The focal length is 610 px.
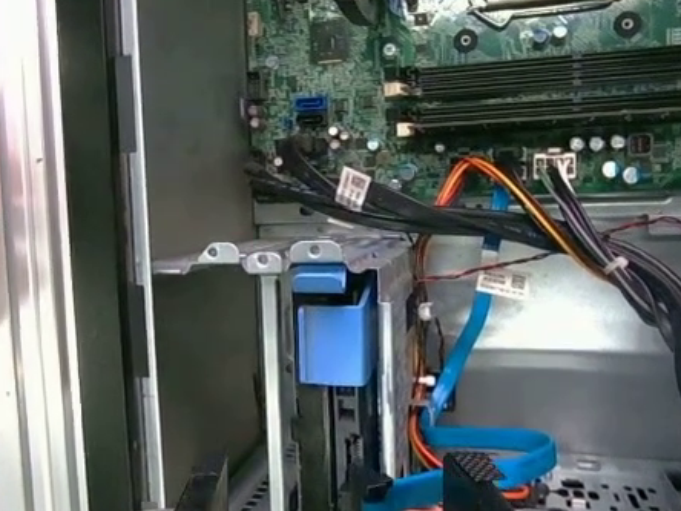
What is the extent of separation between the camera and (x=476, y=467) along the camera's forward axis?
0.455 feet

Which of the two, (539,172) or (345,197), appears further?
(539,172)

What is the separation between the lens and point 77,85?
19.3 cm

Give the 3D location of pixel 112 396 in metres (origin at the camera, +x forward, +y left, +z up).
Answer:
(0.203, 0.077, -0.048)

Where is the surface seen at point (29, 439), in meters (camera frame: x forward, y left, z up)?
(0.430, 0.226, -0.135)

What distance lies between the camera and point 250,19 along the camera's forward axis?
33.7cm

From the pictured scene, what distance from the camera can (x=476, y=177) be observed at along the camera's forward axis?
12.52 inches

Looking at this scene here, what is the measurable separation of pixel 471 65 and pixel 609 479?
0.229 metres

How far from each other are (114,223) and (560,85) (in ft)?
0.728

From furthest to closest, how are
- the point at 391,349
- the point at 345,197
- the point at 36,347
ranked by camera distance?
the point at 36,347, the point at 345,197, the point at 391,349

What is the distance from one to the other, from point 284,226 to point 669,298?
200mm

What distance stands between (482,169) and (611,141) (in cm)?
6.5

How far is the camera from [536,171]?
0.292m

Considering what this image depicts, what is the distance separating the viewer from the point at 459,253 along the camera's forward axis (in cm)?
34.4

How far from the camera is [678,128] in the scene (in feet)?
0.977

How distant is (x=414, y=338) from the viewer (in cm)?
28.0

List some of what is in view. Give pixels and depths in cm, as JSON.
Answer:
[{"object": "disk", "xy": [333, 372], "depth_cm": 20.1}]

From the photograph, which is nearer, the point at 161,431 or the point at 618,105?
the point at 161,431
